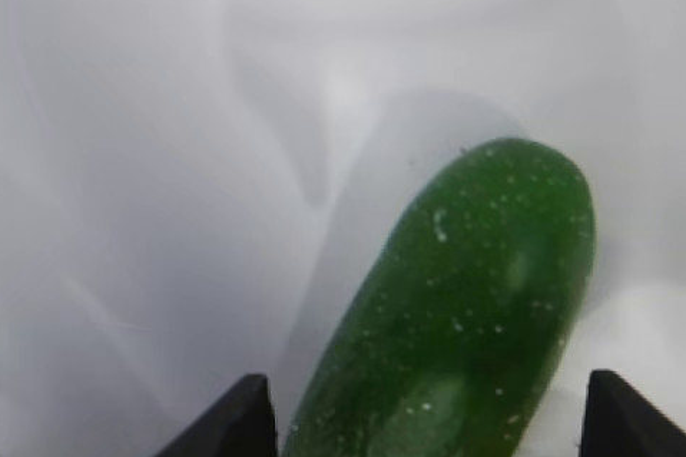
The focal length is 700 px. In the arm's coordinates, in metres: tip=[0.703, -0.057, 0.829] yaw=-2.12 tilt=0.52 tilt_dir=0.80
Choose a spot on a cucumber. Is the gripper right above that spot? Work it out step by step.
Cucumber: at (441, 360)
Where the gripper would land: (423, 420)
Error right in the picture ≈ 0.003 m
Error up in the picture ≈ 0.011 m
Picture right, in the arm's axes = (cos(yaw), sin(yaw)) = (cos(-2.12), sin(-2.12)) = (-0.522, -0.853)
Picture up, in the arm's axes = (-sin(yaw), cos(yaw)) = (0.853, -0.522)
Move = error right * picture right + error up * picture up = 0.003 * (-0.522, -0.853) + 0.011 * (0.853, -0.522) = (0.008, -0.008) m
Goal = tip + move = (0.703, -0.057) + (0.008, -0.008) = (0.711, -0.065) m
Distance to move = sqrt(0.008^2 + (-0.008)^2) = 0.011 m
Lined up (within 0.02 m)? 0.011 < 0.02, so yes
